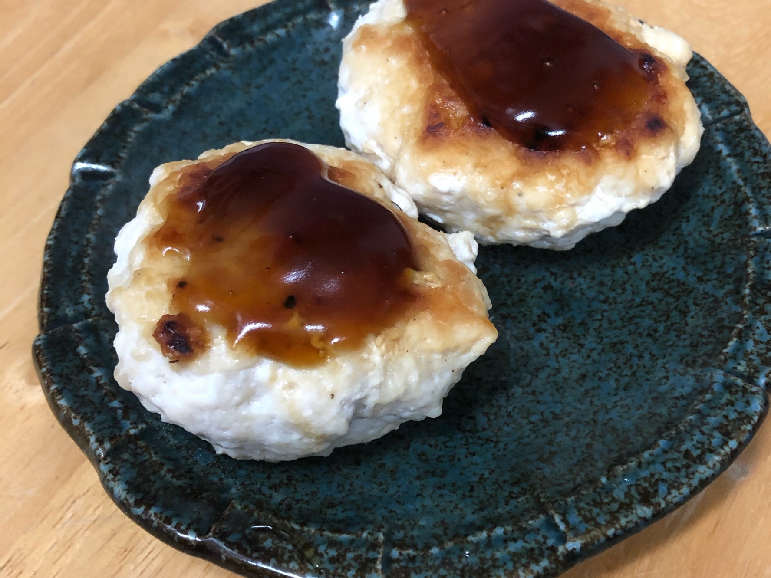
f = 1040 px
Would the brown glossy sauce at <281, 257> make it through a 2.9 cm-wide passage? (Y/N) N
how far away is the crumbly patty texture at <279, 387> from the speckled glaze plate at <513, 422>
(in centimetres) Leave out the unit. 6.2
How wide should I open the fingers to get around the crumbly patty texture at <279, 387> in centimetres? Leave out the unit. 7.1
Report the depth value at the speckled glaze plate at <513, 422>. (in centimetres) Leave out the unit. 26.2
